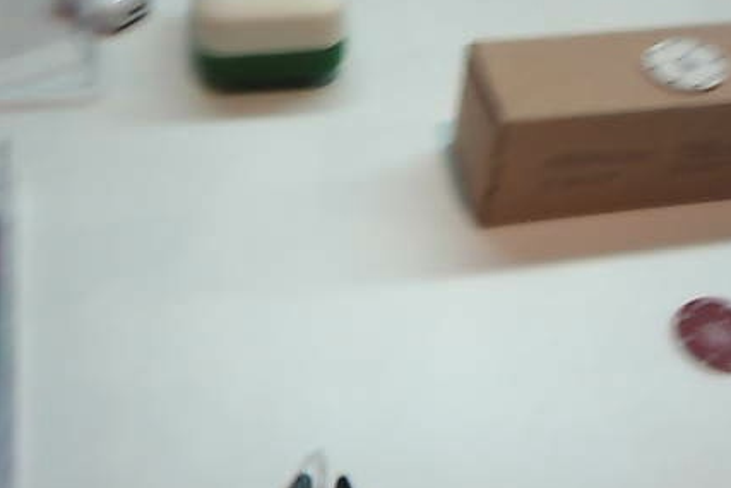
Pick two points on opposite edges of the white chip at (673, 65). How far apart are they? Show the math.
Real size ≈ 4.3 cm
Opposite edges: (642, 65), (730, 65)
Apparent size = 730 - 642 = 88 px
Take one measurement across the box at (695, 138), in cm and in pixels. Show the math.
Real size ≈ 8.8 cm
Opposite edges: (686, 28), (701, 199)
Apparent size = sqrt((701 - 686)^2 + (199 - 28)^2) = 172 px
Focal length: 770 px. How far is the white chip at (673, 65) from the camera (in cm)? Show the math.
Depth = focal length * real size / apparent size = 770 * 4.3 / 88 = 37.6 cm
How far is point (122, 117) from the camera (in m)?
0.435
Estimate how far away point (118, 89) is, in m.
0.451
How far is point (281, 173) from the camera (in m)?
0.411
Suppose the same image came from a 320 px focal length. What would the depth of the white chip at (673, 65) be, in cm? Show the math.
Depth = focal length * real size / apparent size = 320 * 4.3 / 88 = 15.6 cm
